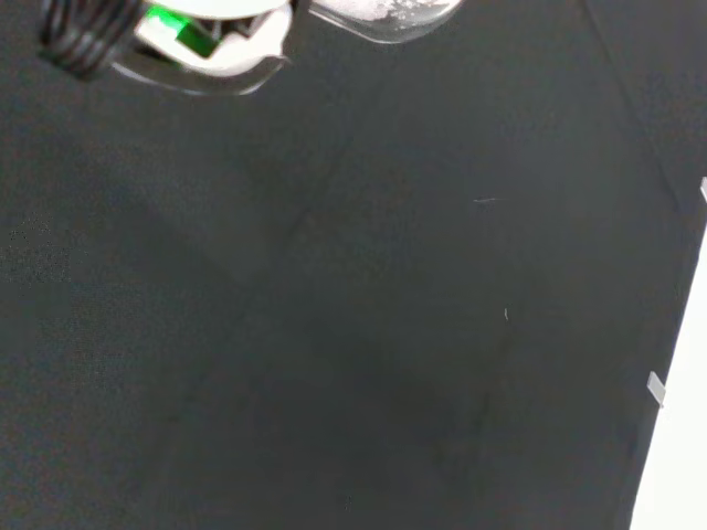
The point at [255, 138] is at a depth of 36 cm.
Of the point at [127, 443] and the point at [650, 426], nearest the camera position is the point at [127, 443].
The point at [12, 383] is at a depth of 28 cm.
Out of the point at [628, 325] and the point at [42, 412], closest to the camera is the point at [42, 412].
